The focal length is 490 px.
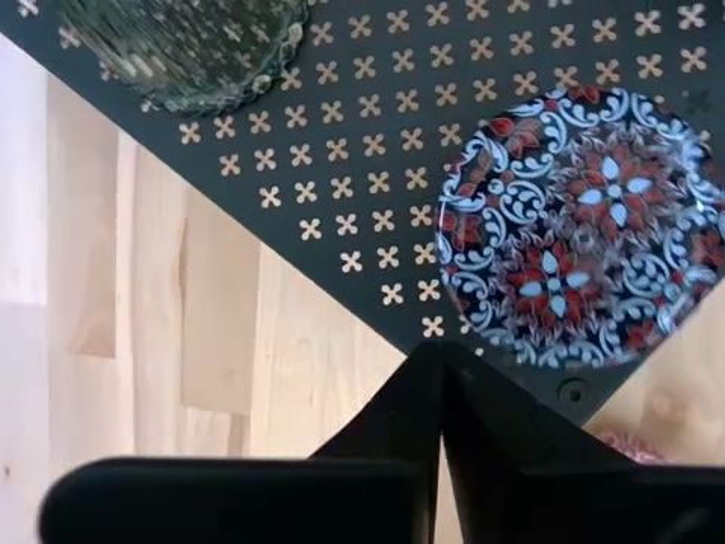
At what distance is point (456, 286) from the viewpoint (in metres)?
0.108

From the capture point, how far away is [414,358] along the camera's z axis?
93 mm

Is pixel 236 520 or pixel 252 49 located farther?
pixel 252 49

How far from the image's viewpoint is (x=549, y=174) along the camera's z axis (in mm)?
101

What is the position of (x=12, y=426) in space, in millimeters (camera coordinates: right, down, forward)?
(-240, 106, 346)

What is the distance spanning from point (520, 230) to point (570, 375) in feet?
0.213

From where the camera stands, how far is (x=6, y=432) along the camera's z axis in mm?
347

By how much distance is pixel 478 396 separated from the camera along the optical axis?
0.250ft

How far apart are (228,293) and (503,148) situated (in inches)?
9.34

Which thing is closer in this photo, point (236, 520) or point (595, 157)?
point (236, 520)

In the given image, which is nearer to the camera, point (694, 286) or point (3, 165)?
point (694, 286)

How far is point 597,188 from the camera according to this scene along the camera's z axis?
0.326 ft

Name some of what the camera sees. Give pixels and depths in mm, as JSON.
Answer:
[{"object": "round patterned lid", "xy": [583, 224], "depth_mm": 100}]

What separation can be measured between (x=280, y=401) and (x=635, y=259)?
25.3 centimetres

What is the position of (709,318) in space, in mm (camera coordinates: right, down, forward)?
(198, 26, 266)

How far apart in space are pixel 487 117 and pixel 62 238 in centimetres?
29.0

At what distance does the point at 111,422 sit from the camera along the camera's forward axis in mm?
333

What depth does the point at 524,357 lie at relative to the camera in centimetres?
10.8
